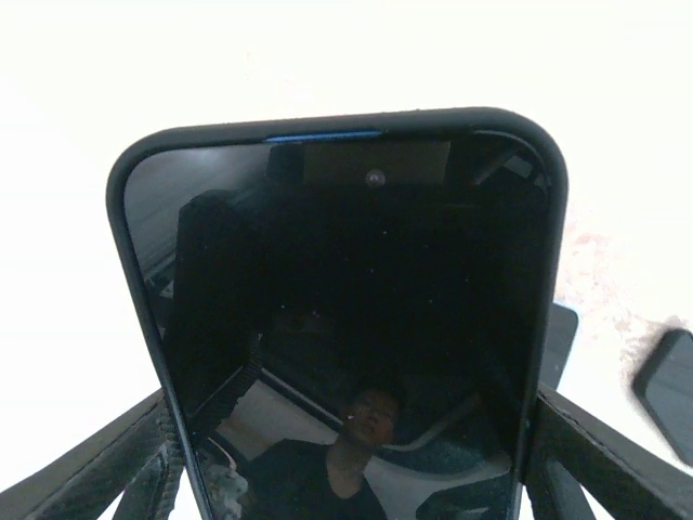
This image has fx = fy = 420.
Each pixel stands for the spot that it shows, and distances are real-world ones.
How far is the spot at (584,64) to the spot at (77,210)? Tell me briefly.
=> Estimated: 32 cm.
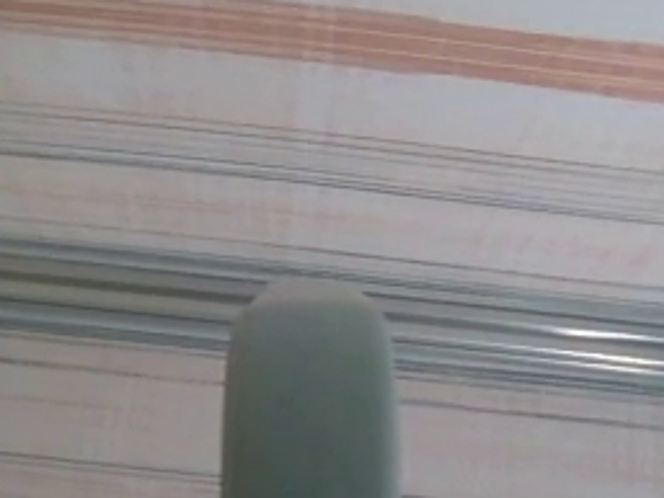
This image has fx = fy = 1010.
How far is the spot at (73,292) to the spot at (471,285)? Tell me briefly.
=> Estimated: 30 cm.
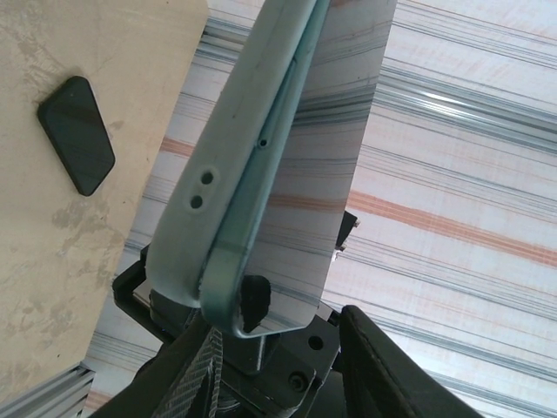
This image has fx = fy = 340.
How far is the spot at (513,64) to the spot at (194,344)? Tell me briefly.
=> Estimated: 71 cm.
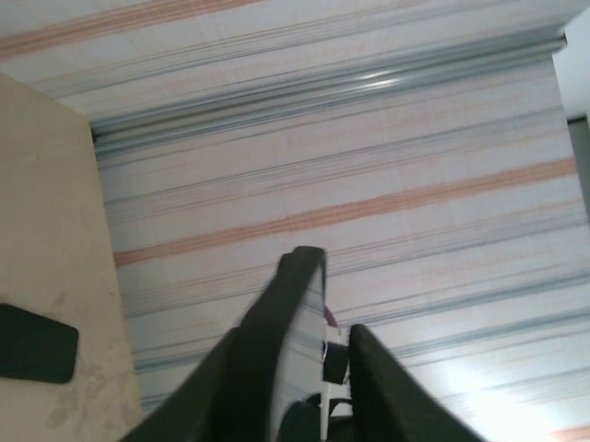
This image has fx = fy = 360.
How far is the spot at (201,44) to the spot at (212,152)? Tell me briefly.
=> Estimated: 25 cm.
